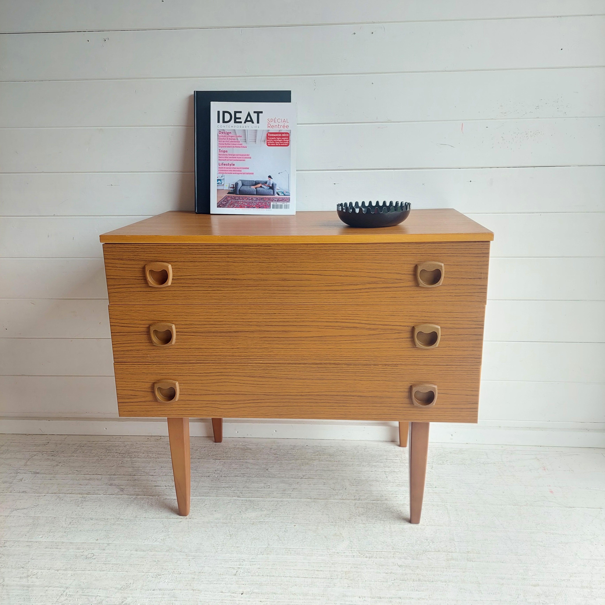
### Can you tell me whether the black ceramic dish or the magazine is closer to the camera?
the black ceramic dish

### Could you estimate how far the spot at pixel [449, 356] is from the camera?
1.7 metres

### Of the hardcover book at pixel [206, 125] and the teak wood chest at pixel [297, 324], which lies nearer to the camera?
the teak wood chest

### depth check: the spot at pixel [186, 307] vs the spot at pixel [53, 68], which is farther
the spot at pixel [53, 68]

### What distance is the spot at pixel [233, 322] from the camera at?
1.7 metres

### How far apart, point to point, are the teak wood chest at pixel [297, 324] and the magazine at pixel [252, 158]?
0.5 metres

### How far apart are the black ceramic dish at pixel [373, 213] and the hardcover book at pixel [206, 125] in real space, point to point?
0.6 metres

